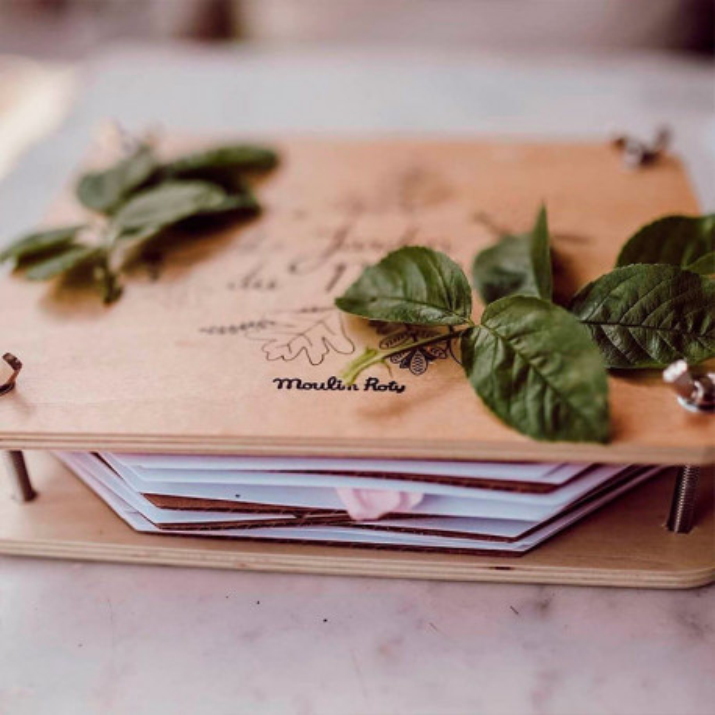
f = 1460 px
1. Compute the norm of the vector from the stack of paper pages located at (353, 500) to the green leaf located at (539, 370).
about 58 mm
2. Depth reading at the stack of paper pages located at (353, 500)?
about 362 mm
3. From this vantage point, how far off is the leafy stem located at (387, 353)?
about 376 mm
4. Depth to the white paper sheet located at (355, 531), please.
about 371 mm
